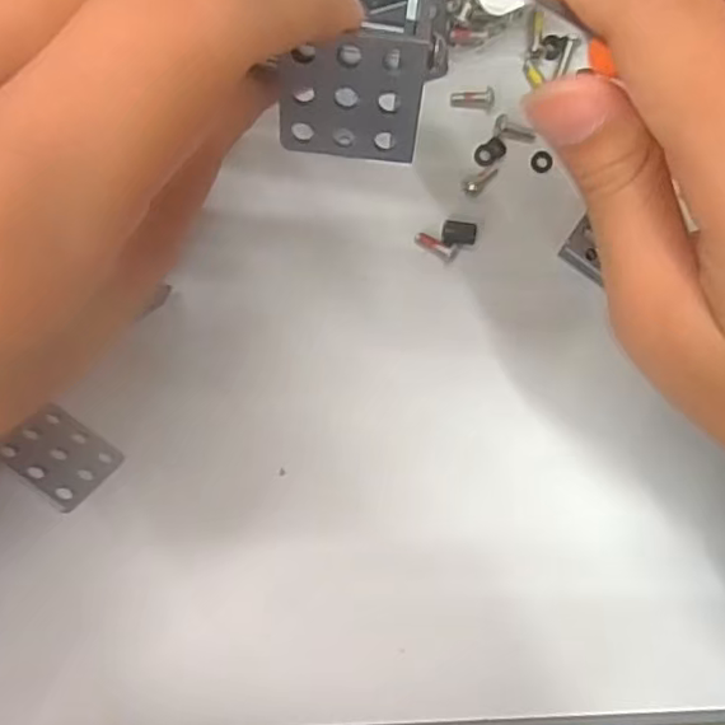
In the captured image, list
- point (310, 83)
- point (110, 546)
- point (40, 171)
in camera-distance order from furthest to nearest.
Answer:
point (110, 546) > point (310, 83) > point (40, 171)

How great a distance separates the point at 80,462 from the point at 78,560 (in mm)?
55

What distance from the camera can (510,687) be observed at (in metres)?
0.223

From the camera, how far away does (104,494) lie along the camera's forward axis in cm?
21.7

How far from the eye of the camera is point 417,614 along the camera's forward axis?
0.736 feet

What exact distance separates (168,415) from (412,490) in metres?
0.079

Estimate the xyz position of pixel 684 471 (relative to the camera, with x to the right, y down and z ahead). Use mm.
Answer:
(103, 35, 235)

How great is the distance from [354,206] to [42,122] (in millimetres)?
154

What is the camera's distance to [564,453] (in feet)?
0.766

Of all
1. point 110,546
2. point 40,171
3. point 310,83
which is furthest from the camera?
point 110,546

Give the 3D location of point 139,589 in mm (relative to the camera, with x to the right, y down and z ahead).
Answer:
(-65, 67, 215)

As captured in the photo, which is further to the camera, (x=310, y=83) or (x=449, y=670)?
(x=449, y=670)

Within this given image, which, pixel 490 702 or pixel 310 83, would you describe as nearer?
pixel 310 83

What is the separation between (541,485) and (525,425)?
19mm

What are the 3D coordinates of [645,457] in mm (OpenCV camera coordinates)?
(91, 30, 235)

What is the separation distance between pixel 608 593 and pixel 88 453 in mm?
162

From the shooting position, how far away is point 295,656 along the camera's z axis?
217mm

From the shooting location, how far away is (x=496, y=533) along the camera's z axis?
9.09 inches

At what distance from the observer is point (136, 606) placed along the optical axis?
8.45 inches

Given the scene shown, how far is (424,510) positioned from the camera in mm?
230

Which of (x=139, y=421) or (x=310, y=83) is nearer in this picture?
(x=310, y=83)

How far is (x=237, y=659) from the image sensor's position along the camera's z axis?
21.4 cm

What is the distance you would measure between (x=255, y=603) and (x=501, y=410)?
9.6 centimetres
